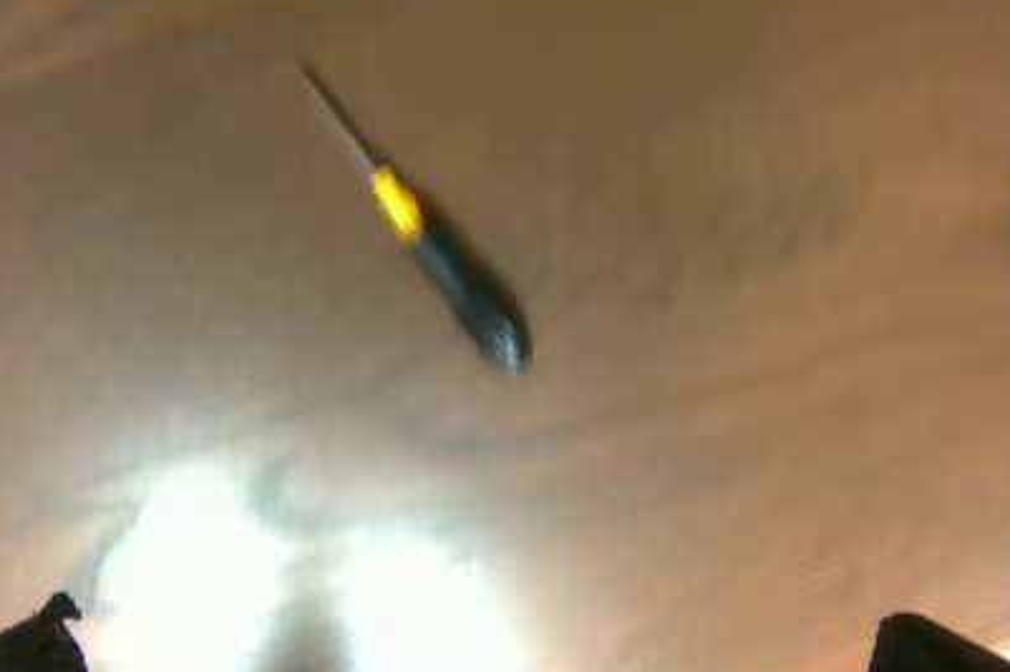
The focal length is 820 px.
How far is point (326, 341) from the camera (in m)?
0.357
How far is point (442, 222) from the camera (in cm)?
35.0
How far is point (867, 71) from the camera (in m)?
0.361
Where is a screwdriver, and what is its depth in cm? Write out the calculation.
Position in the image: (484, 305)
Endpoints: (301, 63), (527, 363)
Apparent size = √((527 − 301)² + (363 − 63)²) = 376 px
Actual size ≈ 15.3 cm
Depth = focal length × actual size / apparent size = 820 × 15.3 / 376 = 33.4 cm
